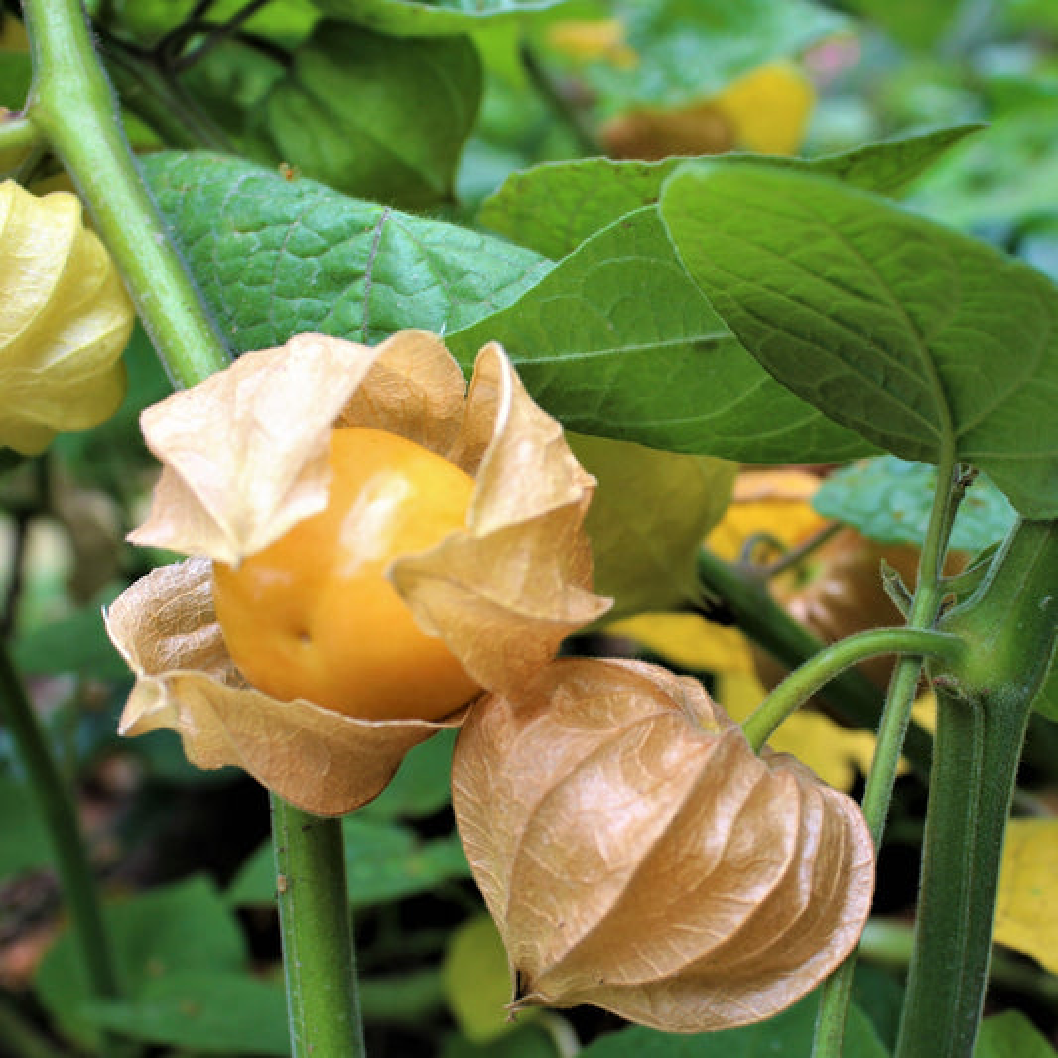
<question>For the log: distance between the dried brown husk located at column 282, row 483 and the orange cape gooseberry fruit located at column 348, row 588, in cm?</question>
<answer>0.8 centimeters</answer>
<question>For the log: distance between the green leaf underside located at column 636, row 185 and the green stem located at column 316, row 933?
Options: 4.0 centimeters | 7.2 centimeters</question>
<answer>7.2 centimeters</answer>
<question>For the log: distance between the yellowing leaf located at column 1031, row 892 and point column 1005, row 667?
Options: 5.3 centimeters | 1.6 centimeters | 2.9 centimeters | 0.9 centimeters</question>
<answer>5.3 centimeters</answer>
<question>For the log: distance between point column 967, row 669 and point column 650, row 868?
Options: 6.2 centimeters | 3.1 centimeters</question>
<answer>3.1 centimeters</answer>
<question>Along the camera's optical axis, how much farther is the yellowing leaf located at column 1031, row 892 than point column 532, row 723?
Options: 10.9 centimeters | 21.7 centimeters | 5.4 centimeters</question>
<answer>5.4 centimeters</answer>
